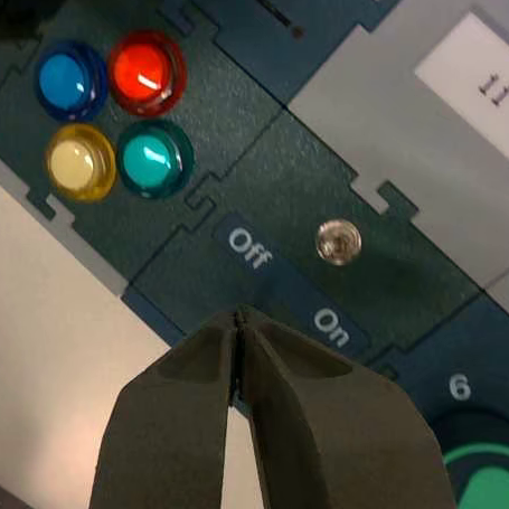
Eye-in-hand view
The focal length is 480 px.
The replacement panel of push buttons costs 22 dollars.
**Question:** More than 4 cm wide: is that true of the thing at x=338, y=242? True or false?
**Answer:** false

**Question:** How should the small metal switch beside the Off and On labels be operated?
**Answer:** Move it gently toward the label you want, without forcing it.

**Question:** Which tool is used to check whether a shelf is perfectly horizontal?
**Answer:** A spirit level

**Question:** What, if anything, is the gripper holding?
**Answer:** The gripper's jaws are closed and don't appear to be holding anything.

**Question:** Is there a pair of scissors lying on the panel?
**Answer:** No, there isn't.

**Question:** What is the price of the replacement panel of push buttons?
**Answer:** 22 dollars

